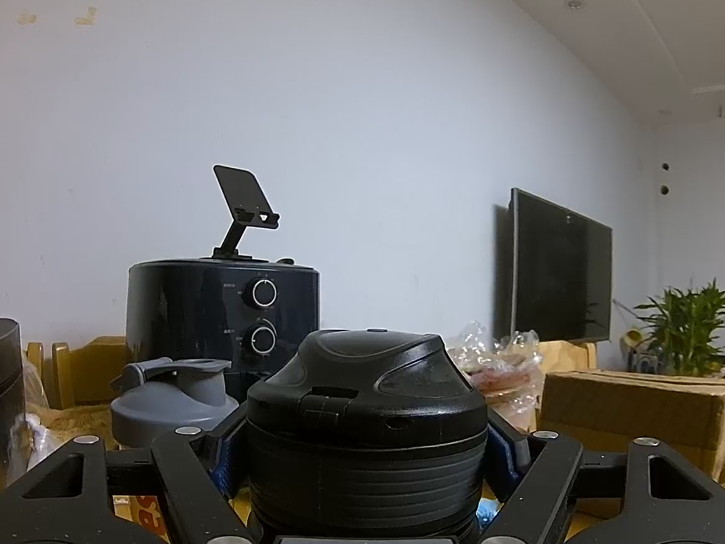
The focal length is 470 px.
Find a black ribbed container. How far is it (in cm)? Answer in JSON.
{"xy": [366, 436], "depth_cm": 9.5}
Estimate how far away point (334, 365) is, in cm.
11.0
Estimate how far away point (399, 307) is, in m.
1.327
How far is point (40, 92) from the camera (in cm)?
69.4
